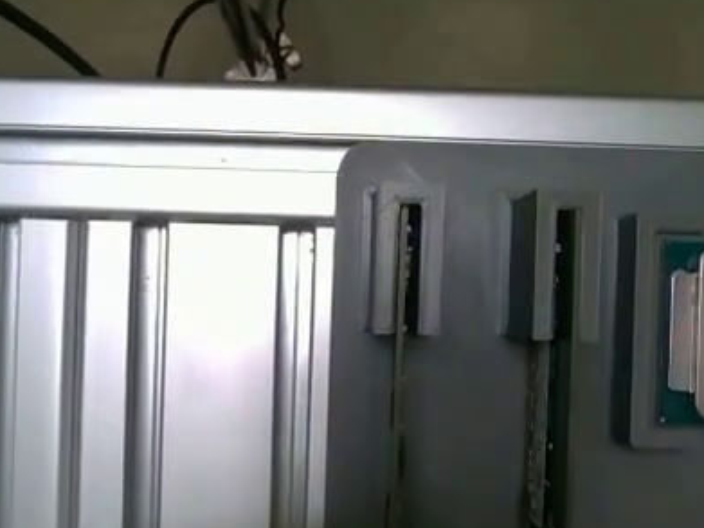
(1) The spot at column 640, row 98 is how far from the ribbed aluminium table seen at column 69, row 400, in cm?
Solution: That's roughly 17.6 centimetres.
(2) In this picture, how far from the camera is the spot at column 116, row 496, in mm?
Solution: Looks like 188 millimetres.
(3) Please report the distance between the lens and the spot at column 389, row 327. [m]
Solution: That's 0.161 metres.
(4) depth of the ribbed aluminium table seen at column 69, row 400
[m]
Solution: Its depth is about 0.190 metres.
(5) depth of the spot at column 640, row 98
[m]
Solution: Roughly 0.196 metres.
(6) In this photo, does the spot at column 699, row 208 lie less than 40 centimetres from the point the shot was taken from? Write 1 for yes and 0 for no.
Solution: 1
